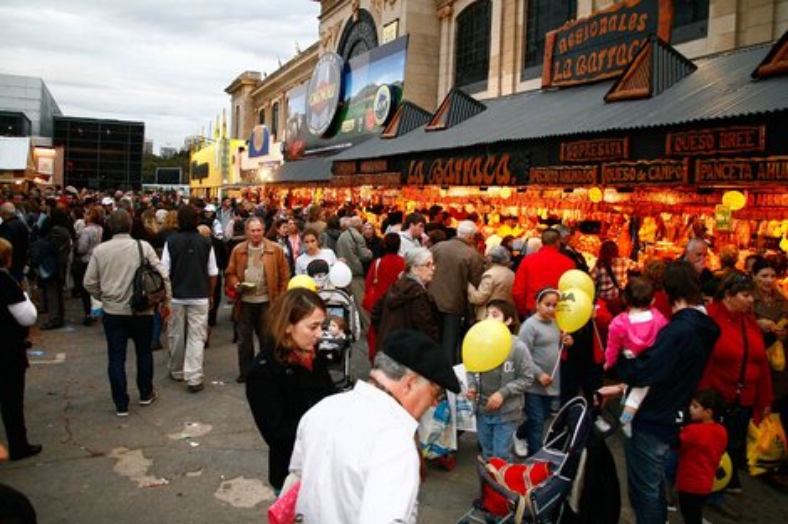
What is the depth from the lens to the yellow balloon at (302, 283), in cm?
586.7
